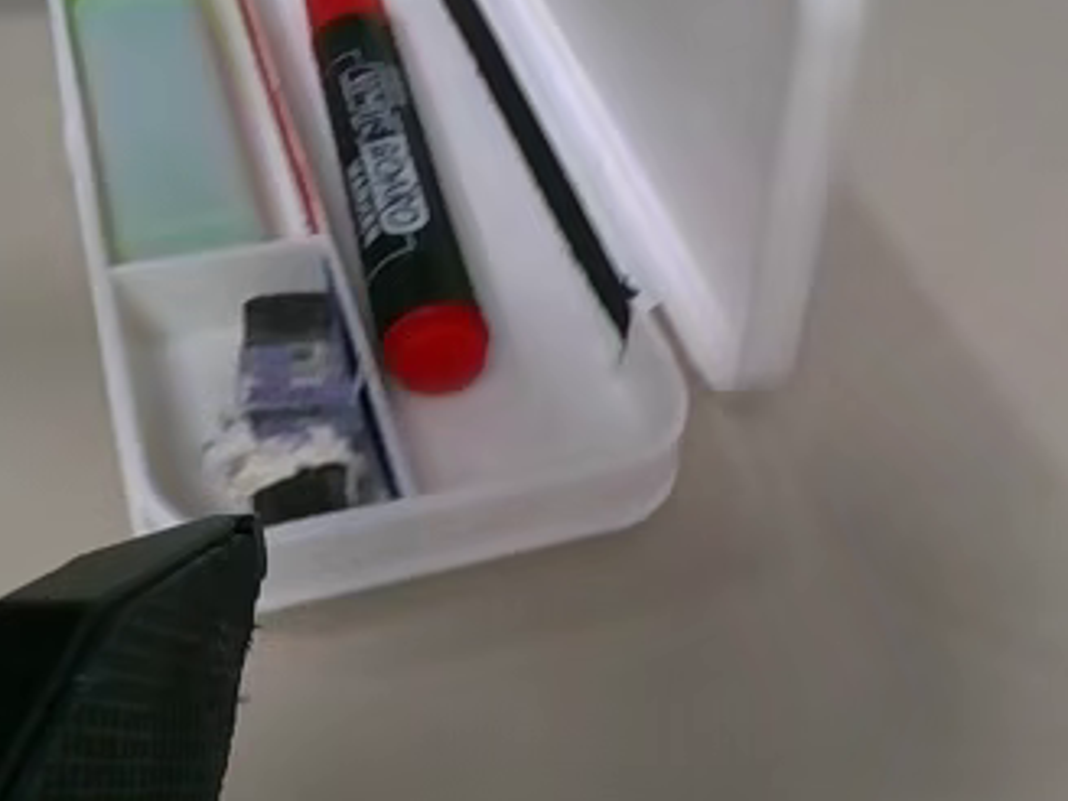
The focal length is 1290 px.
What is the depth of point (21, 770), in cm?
6.3
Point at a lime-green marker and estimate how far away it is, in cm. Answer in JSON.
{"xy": [174, 167], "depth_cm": 24.5}
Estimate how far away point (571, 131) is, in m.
0.258
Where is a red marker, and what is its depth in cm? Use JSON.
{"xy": [428, 314], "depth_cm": 21.3}
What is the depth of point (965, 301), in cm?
25.8
